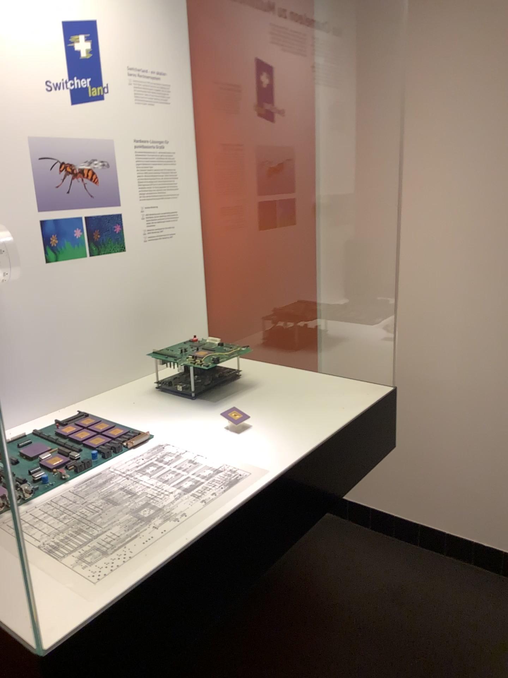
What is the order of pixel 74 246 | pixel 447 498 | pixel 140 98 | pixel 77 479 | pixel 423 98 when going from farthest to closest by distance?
pixel 447 498 → pixel 423 98 → pixel 140 98 → pixel 74 246 → pixel 77 479

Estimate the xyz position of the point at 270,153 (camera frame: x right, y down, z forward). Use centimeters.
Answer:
(5, -57, 181)

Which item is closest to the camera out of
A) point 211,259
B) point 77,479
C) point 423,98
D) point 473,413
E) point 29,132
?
point 77,479

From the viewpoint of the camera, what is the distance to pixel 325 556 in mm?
2080

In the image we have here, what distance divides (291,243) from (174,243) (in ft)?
1.96

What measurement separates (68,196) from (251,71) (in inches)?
31.2

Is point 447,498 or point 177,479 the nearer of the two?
point 177,479

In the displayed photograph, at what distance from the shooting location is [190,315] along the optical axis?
61.9 inches

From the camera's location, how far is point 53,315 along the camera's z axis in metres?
1.19

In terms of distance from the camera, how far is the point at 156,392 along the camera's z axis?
4.40ft

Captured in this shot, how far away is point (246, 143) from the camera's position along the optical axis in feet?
5.60

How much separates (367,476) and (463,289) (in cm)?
84

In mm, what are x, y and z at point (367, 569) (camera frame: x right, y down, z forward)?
(413, 854, 2012)

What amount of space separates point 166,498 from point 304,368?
736mm

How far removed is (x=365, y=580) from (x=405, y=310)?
37.6 inches

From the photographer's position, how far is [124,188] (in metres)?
1.22

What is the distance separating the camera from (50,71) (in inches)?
44.3

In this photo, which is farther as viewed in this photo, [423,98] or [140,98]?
[423,98]

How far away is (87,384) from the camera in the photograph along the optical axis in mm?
1275

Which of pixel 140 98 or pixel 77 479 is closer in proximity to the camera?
pixel 77 479

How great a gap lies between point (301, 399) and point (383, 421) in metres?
0.20

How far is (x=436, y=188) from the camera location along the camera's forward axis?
1.81 m

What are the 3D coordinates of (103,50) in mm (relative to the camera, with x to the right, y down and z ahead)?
(-325, -610, 1215)
